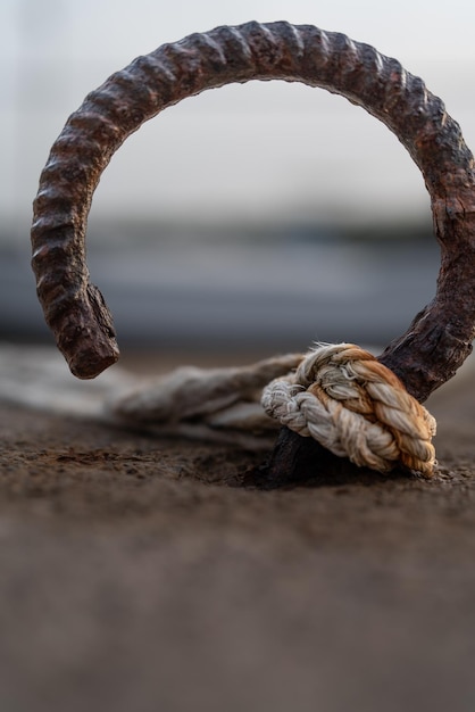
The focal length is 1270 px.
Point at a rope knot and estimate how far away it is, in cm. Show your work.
Location: (355, 410)
Opposite edges: (280, 378), (434, 450)
Span in the image = √((434 - 280)² + (450 - 378)²) = 170 px
Actual span ≈ 7.0 cm
Depth = focal length · actual span / span in the image = 1270 · 7.0 / 170 = 52.3 cm
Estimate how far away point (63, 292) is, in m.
0.525
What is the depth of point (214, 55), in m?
0.531
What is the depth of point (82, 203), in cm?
52.8
